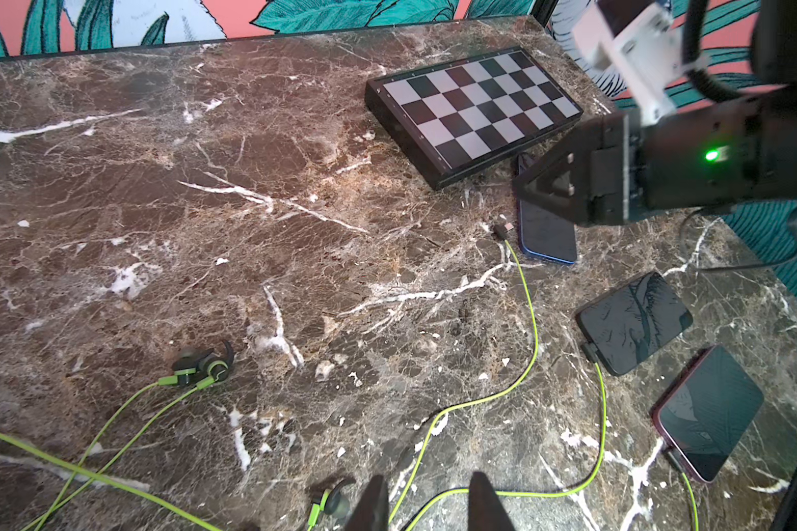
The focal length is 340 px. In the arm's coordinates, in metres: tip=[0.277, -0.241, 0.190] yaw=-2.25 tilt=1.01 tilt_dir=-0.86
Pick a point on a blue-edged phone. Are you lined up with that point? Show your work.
Blue-edged phone: at (549, 240)
Spot straight below the gripper: (358, 498)
Gap right in the picture ≈ 0.193 m
Gap up in the picture ≈ 0.243 m
Picture right, in the arm's axes = (cos(yaw), sin(yaw)) = (cos(-2.25), sin(-2.25)) = (-0.628, -0.778)
Picture up, in the arm's axes = (-sin(yaw), cos(yaw)) = (0.778, -0.628)
Move = gap right × picture right + gap up × picture up = 0.193 × (-0.628, -0.778) + 0.243 × (0.778, -0.628) = (0.068, -0.303) m
New position = tip + move = (0.277, -0.241) + (0.068, -0.303) = (0.345, -0.544) m
Length of the move = √(0.068² + (-0.303)²) = 0.311 m
Lined up (within 0.02 m)? 0.311 ≥ 0.02, so no
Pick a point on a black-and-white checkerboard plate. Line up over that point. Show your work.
Black-and-white checkerboard plate: at (463, 113)
Spot straight below the gripper: (358, 498)
Gap right in the picture ≈ 0.086 m
Gap up in the picture ≈ 0.379 m
Picture right, in the arm's axes = (cos(yaw), sin(yaw)) = (cos(-2.25), sin(-2.25)) = (-0.628, -0.778)
Picture up, in the arm's axes = (-sin(yaw), cos(yaw)) = (0.778, -0.628)
Move = gap right × picture right + gap up × picture up = 0.086 × (-0.628, -0.778) + 0.379 × (0.778, -0.628) = (0.241, -0.305) m
New position = tip + move = (0.277, -0.241) + (0.241, -0.305) = (0.518, -0.546) m
Length of the move = √(0.241² + (-0.305)²) = 0.389 m
Already lined up (within 0.02 m)? 0.389 ≥ 0.02, so no
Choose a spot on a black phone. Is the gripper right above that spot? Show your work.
Black phone: at (634, 319)
Spot straight below the gripper: (358, 498)
Gap right in the picture ≈ 0.285 m
Gap up in the picture ≈ 0.161 m
Picture right, in the arm's axes = (cos(yaw), sin(yaw)) = (cos(-2.25), sin(-2.25)) = (-0.628, -0.778)
Picture up, in the arm's axes = (-sin(yaw), cos(yaw)) = (0.778, -0.628)
Move = gap right × picture right + gap up × picture up = 0.285 × (-0.628, -0.778) + 0.161 × (0.778, -0.628) = (-0.054, -0.323) m
New position = tip + move = (0.277, -0.241) + (-0.054, -0.323) = (0.223, -0.564) m
Length of the move = √((-0.054)² + (-0.323)²) = 0.327 m
Lined up (within 0.02 m)? 0.327 ≥ 0.02, so no
